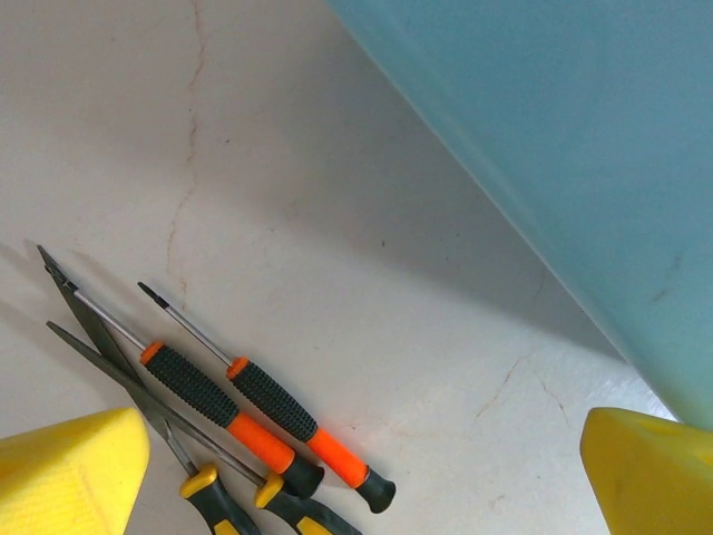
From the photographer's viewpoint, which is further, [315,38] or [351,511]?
[351,511]

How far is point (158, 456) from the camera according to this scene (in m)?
0.19

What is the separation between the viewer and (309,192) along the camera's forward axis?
184 mm

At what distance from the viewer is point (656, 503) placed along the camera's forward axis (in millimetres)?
72

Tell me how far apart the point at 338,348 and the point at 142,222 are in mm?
98

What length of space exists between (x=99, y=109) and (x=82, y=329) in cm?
8.8

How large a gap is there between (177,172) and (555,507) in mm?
245

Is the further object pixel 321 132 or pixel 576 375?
pixel 576 375

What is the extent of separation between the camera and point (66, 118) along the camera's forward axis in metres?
0.17

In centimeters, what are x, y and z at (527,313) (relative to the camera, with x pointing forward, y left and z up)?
(20.7, -8.1, -2.2)

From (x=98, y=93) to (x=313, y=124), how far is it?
0.08 meters

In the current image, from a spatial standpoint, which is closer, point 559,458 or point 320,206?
point 320,206

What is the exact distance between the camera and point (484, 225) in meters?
0.20

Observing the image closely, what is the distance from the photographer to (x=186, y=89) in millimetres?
172

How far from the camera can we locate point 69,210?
0.564 feet

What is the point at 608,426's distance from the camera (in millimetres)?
85

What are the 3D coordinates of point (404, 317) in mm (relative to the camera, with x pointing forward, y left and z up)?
(198, -22, -23)
